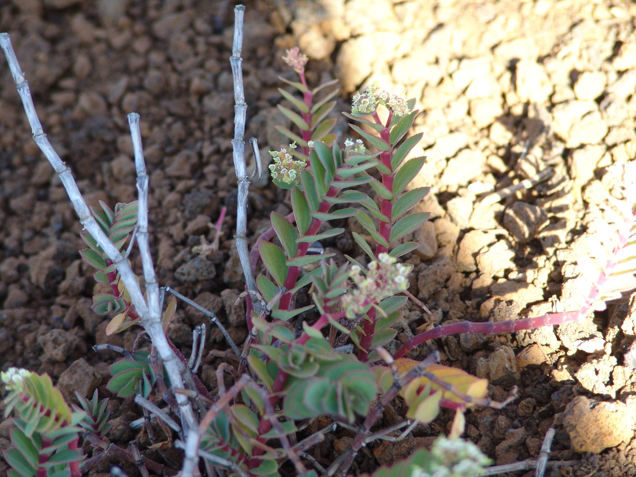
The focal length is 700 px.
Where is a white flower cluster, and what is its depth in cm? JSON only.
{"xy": [375, 283], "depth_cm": 32.0}
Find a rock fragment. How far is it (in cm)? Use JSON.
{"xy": [78, 380], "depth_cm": 41.7}
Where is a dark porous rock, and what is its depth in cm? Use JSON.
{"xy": [196, 270], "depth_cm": 46.8}
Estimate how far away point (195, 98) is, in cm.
58.6
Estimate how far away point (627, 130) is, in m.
0.465
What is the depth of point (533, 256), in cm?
44.4
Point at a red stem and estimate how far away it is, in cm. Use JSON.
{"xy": [383, 232], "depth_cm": 37.7}
